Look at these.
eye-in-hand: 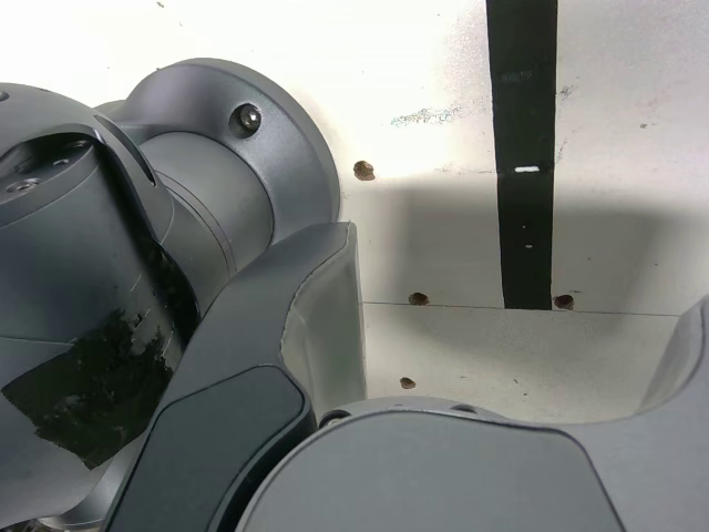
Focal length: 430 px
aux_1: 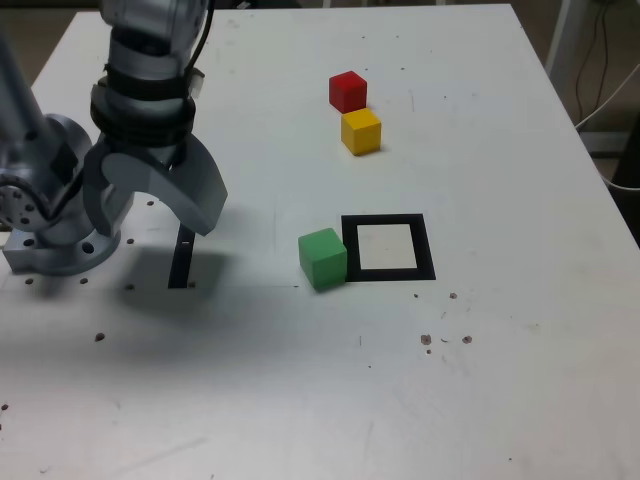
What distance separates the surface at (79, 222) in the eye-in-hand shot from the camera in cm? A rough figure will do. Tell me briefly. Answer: The depth is 10 cm.
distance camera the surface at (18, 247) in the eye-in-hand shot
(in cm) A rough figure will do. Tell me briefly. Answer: Maybe 9 cm.
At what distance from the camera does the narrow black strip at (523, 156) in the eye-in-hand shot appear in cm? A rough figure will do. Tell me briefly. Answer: Its depth is about 16 cm.
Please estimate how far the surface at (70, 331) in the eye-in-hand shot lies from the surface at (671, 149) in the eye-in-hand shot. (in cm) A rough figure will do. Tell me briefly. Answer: It's about 18 cm.
